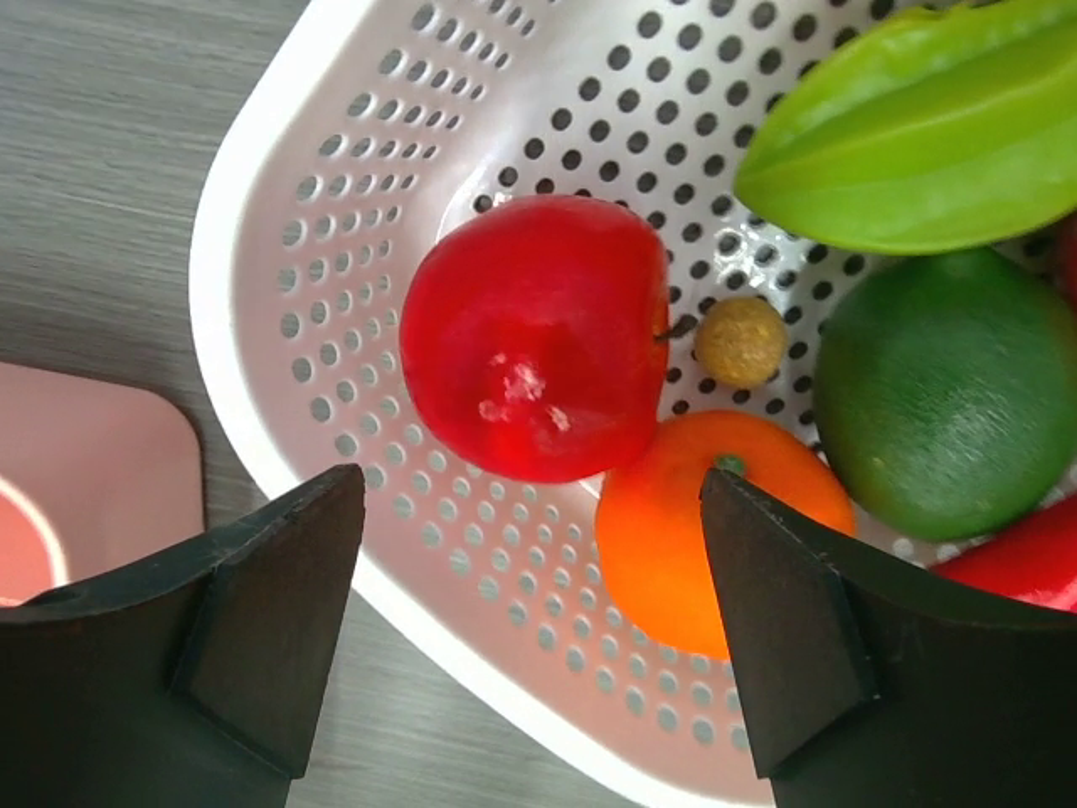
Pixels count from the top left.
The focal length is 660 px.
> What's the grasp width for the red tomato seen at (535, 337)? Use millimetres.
68 mm
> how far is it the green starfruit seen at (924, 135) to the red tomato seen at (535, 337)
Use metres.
0.101 m
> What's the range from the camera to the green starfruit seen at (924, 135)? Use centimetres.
15.0 cm
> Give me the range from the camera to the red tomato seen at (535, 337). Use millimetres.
149 mm
